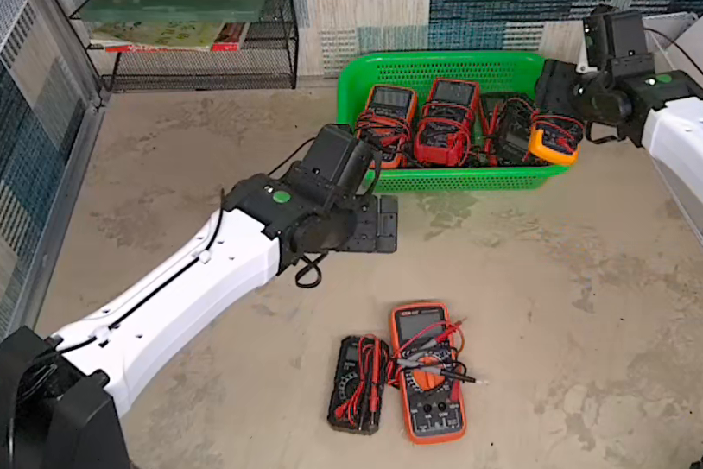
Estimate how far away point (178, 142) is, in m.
1.153
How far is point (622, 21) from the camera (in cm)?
71.0
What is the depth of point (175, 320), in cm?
47.8
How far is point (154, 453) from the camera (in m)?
0.825
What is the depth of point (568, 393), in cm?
86.8
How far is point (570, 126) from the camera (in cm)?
89.3
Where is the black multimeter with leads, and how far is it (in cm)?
(364, 363), 85.5 cm
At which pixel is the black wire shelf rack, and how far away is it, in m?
(235, 28), 1.061 m
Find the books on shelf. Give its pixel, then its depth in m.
(117, 16), 0.942 m
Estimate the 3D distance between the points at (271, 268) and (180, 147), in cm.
65.6
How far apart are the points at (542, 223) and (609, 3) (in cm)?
42.1
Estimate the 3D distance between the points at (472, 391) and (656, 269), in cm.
34.8
